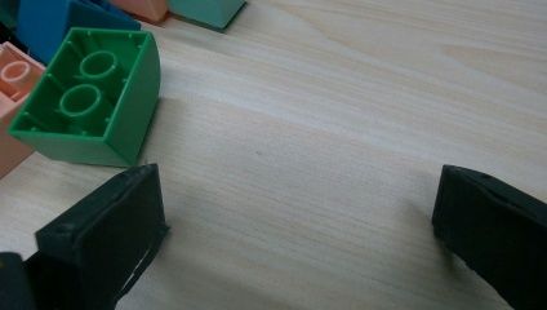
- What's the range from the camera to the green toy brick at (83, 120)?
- It's about 9.3 cm away.
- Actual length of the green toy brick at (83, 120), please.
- Maybe 5.2 cm.
